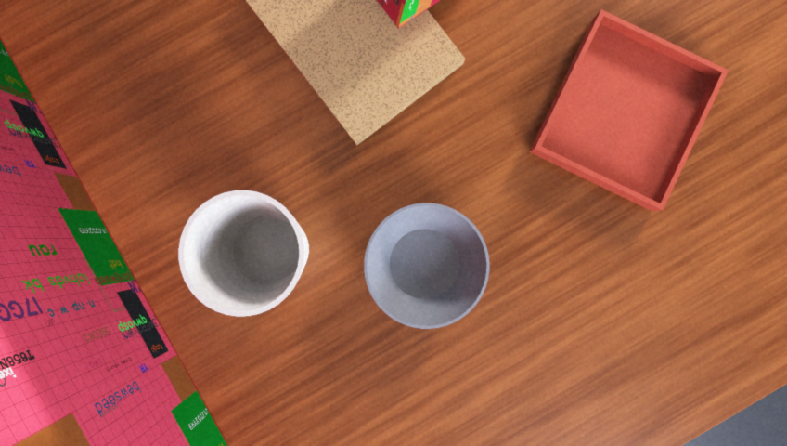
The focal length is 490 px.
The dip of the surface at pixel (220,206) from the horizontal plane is 81 deg.
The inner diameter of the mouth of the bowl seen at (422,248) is 8 centimetres.
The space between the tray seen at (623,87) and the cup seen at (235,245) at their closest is 17 centimetres.
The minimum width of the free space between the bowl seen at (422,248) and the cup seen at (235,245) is 4 centimetres.
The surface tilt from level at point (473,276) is 54 deg.
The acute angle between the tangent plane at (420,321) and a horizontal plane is 59 deg.
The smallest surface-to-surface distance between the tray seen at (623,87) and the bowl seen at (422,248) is 7 centimetres.
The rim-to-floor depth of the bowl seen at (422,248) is 2 centimetres.
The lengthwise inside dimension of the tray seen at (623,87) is 10 centimetres.
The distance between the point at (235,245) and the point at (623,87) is 30 centimetres.
